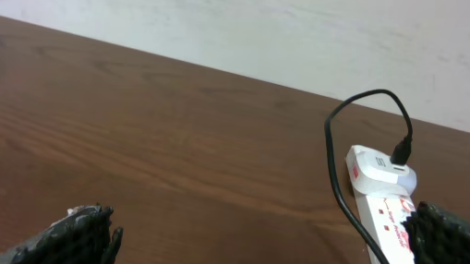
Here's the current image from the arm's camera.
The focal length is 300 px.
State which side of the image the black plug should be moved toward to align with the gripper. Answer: left
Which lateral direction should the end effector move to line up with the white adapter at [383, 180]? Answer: right
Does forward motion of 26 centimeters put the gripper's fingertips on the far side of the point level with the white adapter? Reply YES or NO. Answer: YES
